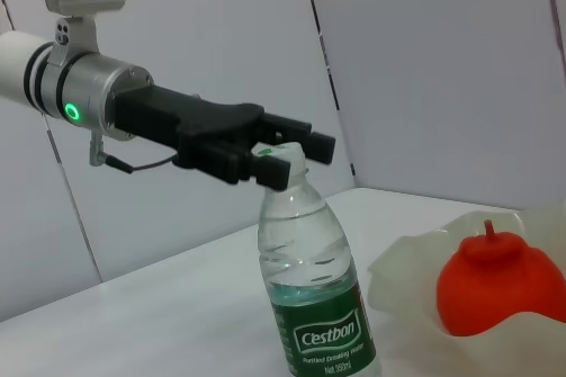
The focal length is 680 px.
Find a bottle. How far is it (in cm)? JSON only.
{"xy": [307, 261], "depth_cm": 43.4}
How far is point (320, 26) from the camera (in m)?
0.994
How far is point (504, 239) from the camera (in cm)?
47.8
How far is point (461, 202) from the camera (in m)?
0.818
